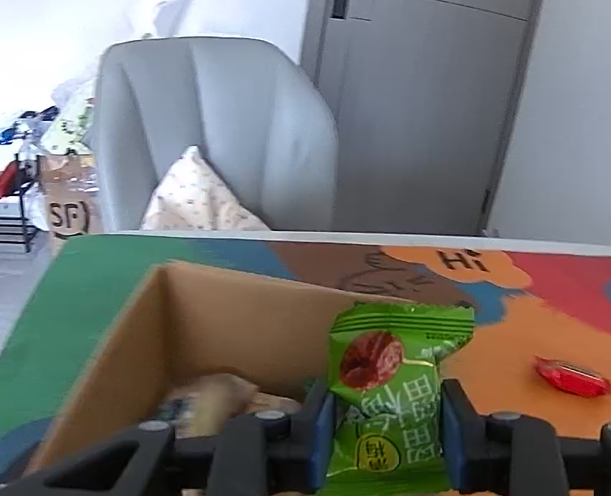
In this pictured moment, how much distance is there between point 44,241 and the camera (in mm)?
1929

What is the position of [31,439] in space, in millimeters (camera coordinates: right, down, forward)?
(-182, 119, 298)

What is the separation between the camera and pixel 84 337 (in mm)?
397

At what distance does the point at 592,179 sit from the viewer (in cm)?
147.1

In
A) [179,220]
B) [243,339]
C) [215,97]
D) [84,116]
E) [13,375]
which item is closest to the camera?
[243,339]

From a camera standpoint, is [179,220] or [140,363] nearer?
[140,363]

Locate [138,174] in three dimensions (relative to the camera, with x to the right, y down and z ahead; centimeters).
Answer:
(-26.2, -11.3, 80.1)

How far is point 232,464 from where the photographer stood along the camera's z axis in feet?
0.275

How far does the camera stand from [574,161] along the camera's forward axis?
1.575 metres

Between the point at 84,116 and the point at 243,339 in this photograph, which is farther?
the point at 84,116

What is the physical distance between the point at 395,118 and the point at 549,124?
58.3 cm

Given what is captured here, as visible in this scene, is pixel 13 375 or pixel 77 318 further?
pixel 77 318

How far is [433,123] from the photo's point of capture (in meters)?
2.015

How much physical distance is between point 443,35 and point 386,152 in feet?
1.672

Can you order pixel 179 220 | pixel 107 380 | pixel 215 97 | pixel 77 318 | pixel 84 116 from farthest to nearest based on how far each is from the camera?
pixel 84 116 > pixel 215 97 > pixel 179 220 > pixel 77 318 > pixel 107 380

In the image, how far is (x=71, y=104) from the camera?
1.510m

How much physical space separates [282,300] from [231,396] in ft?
0.212

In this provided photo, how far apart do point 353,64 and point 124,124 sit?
50.58 inches

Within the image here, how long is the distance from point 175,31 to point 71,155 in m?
0.552

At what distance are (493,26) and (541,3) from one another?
223mm

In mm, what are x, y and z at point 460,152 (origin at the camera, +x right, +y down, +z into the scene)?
(621, -392, 2086)

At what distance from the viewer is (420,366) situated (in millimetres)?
135

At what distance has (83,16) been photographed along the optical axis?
1692 millimetres
